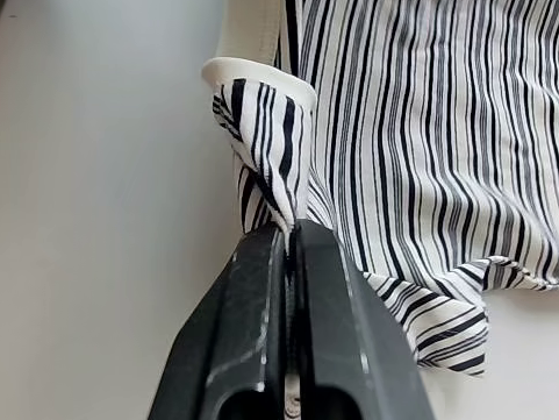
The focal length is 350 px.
**Give me the range from the camera to the surface at (528,308).
A) 21.2 cm
B) 70.9 cm
C) 38.8 cm**
A

**Of the surface at (538,143) and the surface at (282,139), which lies nearer to the camera?
A) the surface at (538,143)
B) the surface at (282,139)**
B

**Is the gap between the camera and the surface at (443,267) smaller than 9 cm?
A) Yes
B) No**
B

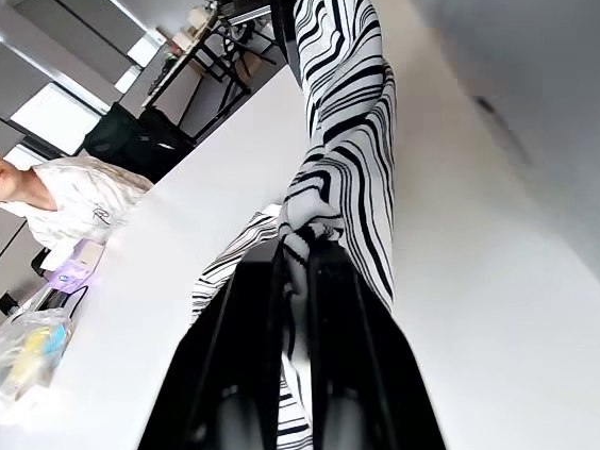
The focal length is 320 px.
**Give me the range from the camera to the surface at (100,218).
A) 152.5 cm
B) 48.7 cm
C) 104.2 cm
D) 71.2 cm**
C

**Of the surface at (52,402) and the surface at (535,269), which lies nearer to the camera?
A) the surface at (52,402)
B) the surface at (535,269)**
B

**Is the gap between the camera and the surface at (72,165) smaller than 50 cm?
A) Yes
B) No**
B

